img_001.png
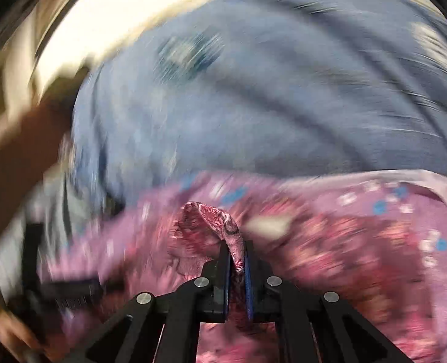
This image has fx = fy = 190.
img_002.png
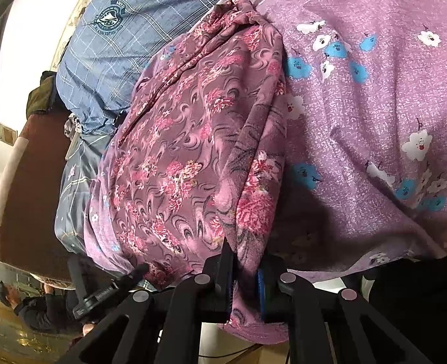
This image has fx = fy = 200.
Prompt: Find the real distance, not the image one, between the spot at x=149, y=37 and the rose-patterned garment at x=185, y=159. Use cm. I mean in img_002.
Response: 50.5 centimeters

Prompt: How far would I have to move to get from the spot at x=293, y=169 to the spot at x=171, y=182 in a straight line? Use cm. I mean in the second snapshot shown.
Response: 13.6 centimeters

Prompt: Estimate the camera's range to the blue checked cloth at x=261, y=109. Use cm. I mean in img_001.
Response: 27.1 centimeters

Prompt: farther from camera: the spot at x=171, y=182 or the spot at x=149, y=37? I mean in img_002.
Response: the spot at x=149, y=37

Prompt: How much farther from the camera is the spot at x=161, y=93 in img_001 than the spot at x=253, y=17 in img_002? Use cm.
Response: 13.0 centimeters

